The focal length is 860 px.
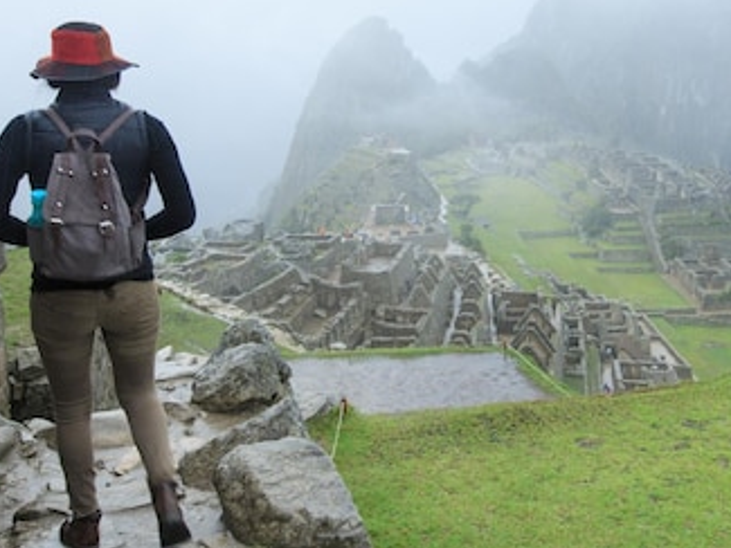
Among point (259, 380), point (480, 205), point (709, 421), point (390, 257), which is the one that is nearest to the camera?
point (259, 380)

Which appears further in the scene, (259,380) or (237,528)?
(259,380)

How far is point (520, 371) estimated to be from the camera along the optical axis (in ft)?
47.8

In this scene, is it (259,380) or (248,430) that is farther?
(259,380)

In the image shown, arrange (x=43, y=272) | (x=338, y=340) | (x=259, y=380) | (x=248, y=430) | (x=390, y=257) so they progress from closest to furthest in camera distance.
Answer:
(x=43, y=272), (x=248, y=430), (x=259, y=380), (x=338, y=340), (x=390, y=257)

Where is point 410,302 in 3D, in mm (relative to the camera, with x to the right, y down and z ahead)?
(1370, 822, 25883)

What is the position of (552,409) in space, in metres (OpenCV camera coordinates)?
(1.91, 1.38, 8.79)

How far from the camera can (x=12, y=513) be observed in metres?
5.18

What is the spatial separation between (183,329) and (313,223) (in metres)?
36.0

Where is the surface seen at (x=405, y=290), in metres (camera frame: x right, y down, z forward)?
(1.35, 0.53, 28.19)

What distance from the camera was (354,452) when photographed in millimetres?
7929

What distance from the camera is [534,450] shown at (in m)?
7.85

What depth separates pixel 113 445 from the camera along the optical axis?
249 inches

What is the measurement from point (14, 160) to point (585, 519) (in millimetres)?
4567

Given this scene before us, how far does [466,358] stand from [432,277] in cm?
1442

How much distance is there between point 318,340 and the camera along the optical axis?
2147 centimetres

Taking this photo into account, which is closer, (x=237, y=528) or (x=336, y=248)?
(x=237, y=528)

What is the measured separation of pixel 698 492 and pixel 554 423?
1957 mm

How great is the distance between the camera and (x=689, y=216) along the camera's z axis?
57156 mm

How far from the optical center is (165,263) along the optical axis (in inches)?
1174

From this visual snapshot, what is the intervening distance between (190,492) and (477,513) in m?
2.15

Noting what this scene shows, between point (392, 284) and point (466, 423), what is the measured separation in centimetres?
1869

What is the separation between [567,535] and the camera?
19.9 ft
